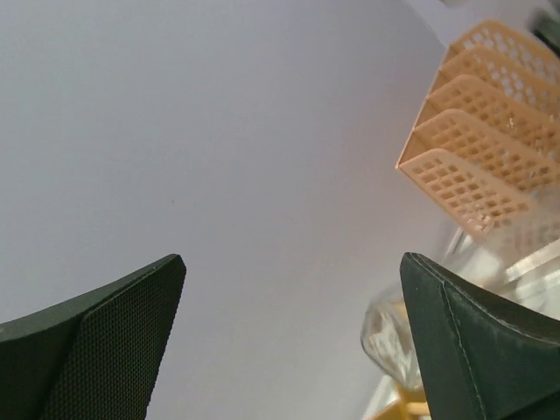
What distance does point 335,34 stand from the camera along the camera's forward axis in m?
0.728

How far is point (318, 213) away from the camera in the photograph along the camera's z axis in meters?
0.685

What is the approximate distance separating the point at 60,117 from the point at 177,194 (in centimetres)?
18.3

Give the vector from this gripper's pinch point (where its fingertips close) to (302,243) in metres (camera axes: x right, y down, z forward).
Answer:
(0.036, 0.039, 0.520)

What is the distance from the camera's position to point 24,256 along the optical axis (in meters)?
0.515

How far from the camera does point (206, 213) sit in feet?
2.003

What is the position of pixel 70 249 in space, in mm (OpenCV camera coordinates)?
(-284, 54, 535)

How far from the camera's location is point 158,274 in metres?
0.127

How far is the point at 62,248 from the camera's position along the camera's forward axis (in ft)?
1.744

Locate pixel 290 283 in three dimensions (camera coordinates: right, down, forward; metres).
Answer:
(0.019, 0.128, 0.655)

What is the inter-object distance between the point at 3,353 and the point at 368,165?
2.341 ft

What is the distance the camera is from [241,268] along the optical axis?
62.5cm

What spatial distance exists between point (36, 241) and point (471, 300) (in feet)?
1.852

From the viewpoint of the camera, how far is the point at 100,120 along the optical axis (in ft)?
1.829

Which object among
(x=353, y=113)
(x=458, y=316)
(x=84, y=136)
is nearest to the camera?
(x=458, y=316)

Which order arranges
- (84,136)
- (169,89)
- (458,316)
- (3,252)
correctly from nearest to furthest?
(458,316) → (3,252) → (84,136) → (169,89)

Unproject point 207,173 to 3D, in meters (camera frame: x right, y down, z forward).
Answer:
(-0.113, -0.058, 0.615)

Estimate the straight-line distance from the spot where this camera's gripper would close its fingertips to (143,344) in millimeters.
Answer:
60

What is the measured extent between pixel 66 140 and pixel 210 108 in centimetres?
20.9

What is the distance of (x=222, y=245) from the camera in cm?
61.6

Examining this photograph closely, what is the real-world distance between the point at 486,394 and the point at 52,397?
8.9cm

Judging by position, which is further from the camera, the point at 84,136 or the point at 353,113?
the point at 353,113

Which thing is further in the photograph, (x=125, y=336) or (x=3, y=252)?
(x=3, y=252)

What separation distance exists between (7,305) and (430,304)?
22.09 inches

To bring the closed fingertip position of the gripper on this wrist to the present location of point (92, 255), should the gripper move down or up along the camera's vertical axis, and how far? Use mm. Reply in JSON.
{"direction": "down", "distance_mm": 43}

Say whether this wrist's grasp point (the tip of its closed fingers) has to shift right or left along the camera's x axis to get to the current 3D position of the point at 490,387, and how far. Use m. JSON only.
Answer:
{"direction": "right", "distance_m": 0.040}

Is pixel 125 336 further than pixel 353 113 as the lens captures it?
No
